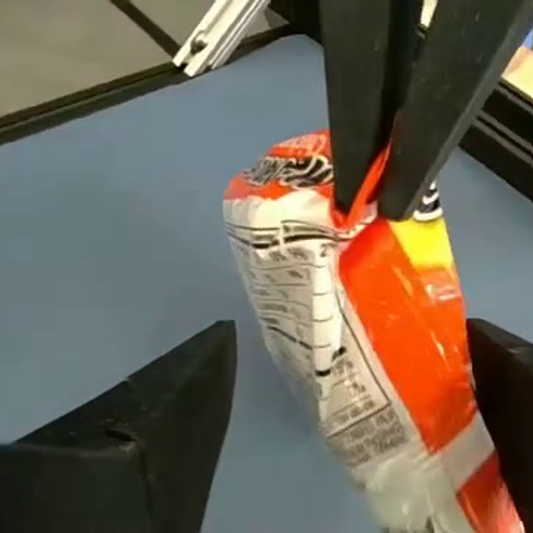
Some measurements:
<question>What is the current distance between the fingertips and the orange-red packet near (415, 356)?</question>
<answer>Looks like 31 mm.</answer>
